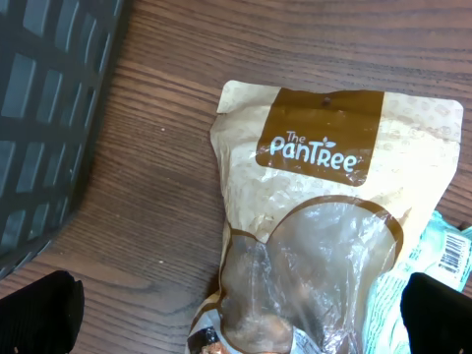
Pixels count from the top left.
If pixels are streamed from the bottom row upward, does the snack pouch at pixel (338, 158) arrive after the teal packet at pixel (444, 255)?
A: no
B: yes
B
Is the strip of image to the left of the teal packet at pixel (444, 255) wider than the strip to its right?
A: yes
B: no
A
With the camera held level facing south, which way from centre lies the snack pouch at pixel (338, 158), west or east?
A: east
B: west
B
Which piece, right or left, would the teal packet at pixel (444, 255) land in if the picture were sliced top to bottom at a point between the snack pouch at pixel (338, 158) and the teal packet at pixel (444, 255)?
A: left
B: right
B
